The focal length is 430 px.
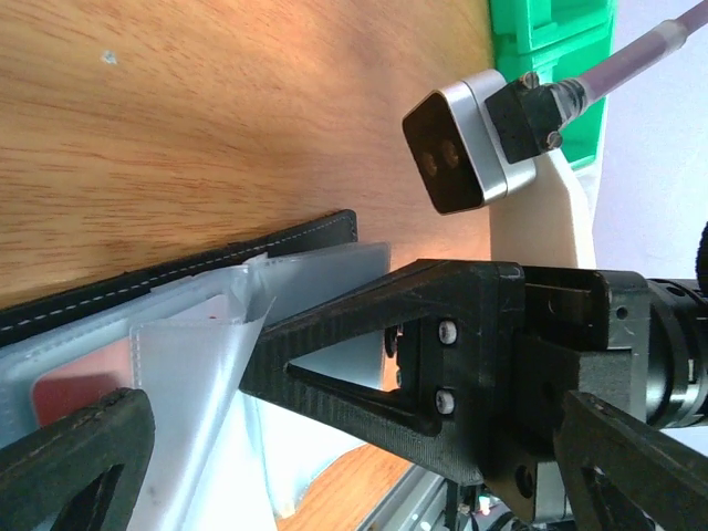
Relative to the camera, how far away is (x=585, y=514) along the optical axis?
0.268 feet

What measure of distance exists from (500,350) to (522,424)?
0.84 inches

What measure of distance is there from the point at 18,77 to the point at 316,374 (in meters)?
0.100

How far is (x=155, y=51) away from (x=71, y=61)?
0.84 inches

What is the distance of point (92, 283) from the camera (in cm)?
9.8

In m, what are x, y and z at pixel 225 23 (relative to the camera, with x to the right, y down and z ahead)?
(-0.036, -0.068, 0.123)

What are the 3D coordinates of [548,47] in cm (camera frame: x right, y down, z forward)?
(14.8, -16.1, 32.1)

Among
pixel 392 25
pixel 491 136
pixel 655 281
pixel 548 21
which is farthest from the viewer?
pixel 548 21

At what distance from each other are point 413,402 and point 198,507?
0.069 meters

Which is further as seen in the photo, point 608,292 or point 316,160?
point 316,160

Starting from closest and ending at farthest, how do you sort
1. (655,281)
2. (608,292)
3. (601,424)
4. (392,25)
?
1. (601,424)
2. (608,292)
3. (655,281)
4. (392,25)

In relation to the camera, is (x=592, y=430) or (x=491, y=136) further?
(x=491, y=136)

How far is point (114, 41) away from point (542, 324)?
0.130 meters

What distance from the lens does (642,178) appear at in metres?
0.614

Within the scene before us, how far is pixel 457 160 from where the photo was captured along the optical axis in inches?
5.52

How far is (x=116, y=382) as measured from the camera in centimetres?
9.8

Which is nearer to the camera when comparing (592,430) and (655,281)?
(592,430)

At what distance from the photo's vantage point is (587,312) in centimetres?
10.8

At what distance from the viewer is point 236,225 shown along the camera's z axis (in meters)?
0.135

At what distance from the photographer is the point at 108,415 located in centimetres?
8.0

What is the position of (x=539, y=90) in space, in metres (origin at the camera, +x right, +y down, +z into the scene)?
(0.057, -0.052, 0.130)

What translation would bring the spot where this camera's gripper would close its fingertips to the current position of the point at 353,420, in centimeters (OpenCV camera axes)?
(0.0, 1.2, 2.9)

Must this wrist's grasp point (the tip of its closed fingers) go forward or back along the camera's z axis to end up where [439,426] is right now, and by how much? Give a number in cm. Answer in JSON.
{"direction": "forward", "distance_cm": 2.8}

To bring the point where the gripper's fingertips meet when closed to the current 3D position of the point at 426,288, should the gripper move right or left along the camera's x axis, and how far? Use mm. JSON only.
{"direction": "right", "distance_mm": 20}

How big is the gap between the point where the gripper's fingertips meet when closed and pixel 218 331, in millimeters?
39

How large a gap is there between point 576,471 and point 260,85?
0.133 m

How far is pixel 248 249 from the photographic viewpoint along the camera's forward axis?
135 mm
